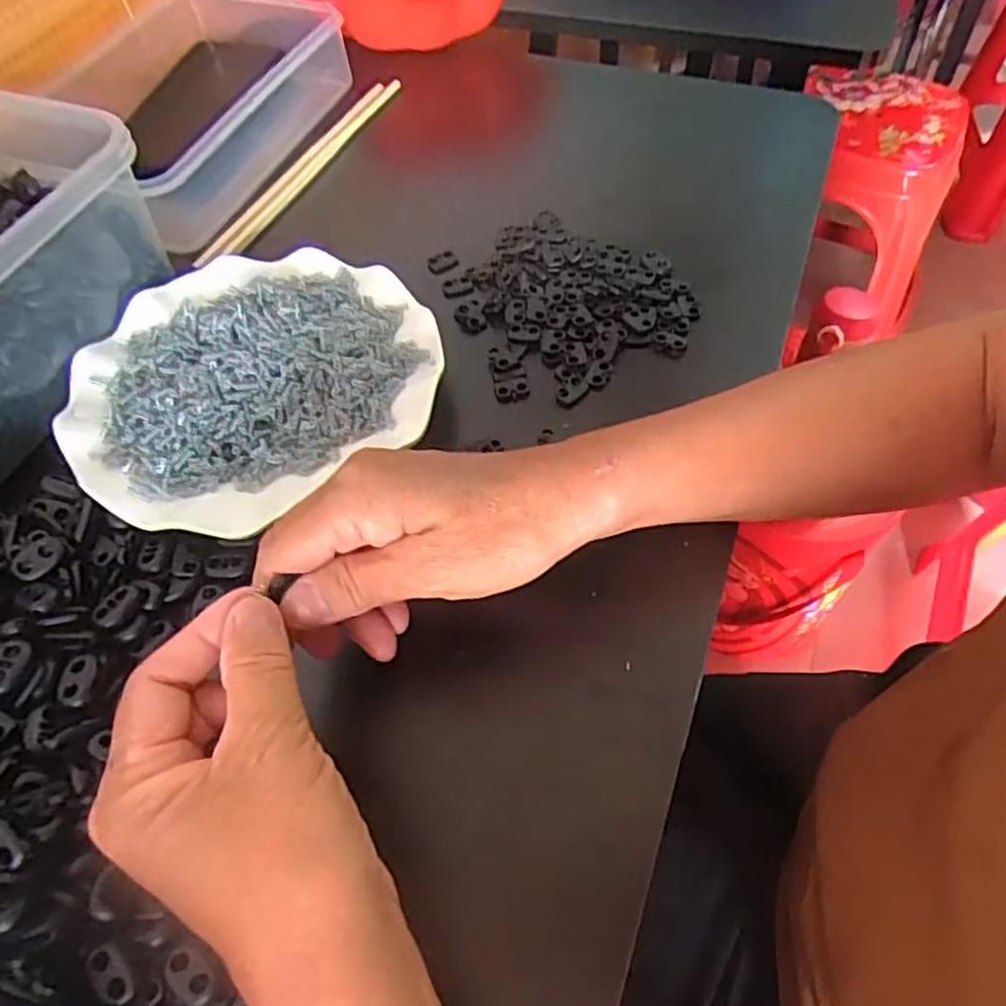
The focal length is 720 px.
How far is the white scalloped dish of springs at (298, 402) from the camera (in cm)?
37.2
